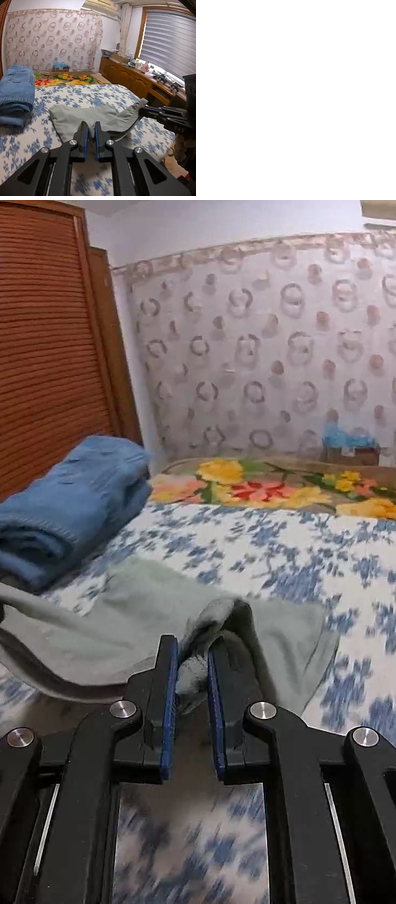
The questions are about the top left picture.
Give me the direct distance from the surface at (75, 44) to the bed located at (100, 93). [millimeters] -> About 1860 millimeters
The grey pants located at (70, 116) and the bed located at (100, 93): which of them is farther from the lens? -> The bed
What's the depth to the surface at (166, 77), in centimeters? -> About 123.5 centimeters
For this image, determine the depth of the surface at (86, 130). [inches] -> About 4.0 inches
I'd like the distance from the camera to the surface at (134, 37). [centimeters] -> About 171.1 centimeters
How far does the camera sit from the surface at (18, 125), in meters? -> About 0.168 meters
